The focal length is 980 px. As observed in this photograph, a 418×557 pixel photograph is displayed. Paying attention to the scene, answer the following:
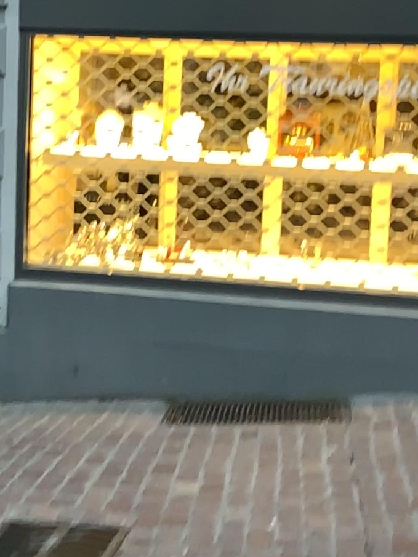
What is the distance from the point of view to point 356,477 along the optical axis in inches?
156

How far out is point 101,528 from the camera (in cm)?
368

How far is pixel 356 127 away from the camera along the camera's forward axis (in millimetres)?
4869

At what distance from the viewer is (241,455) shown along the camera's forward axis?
168 inches

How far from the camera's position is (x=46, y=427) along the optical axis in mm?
4802

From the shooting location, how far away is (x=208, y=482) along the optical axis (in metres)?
4.04

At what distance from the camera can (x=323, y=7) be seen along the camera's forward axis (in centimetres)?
475

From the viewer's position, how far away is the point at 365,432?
14.3ft
